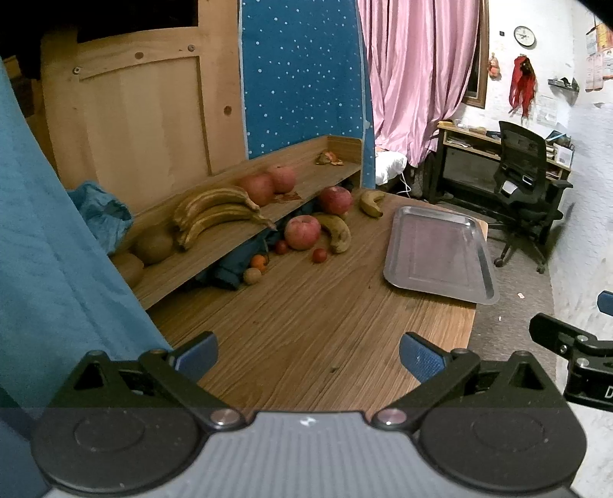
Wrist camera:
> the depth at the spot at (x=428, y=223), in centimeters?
about 59.4 cm
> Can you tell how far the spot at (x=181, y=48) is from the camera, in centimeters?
about 31.6 cm
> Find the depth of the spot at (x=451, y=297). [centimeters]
about 41.0 cm
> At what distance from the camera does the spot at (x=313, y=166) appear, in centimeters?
about 69.5 cm
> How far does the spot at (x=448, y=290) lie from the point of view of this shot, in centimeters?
about 41.5 cm
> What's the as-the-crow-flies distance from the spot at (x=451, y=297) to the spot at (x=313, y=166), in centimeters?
about 46.7 cm
